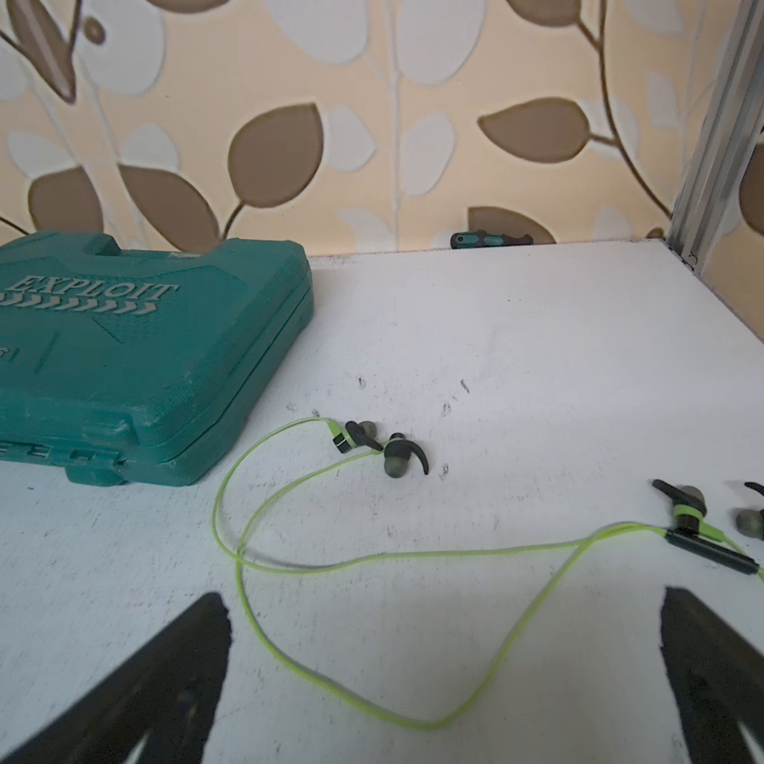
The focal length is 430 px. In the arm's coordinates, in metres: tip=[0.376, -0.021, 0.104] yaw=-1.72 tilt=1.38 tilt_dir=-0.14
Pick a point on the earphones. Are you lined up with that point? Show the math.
Earphones: at (396, 463)
Where the gripper would land if it went straight down: (447, 750)
Error right in the image ≈ -0.028 m
Error up in the image ≈ 0.117 m
Image right, in the arm's axes = (cos(yaw), sin(yaw)) = (cos(-1.72), sin(-1.72)) = (-0.149, -0.989)
Image up, in the arm's axes = (-sin(yaw), cos(yaw)) = (0.989, -0.149)
Move = error right × image right + error up × image up = -0.028 × (-0.149, -0.989) + 0.117 × (0.989, -0.149) = (0.120, 0.010) m
New position = tip + move = (0.376, -0.021) + (0.120, 0.010) = (0.496, -0.011) m
Length of the move = √(0.120² + 0.010²) = 0.120 m
Lined up (within 0.02 m)? 0.120 ≥ 0.02, so no
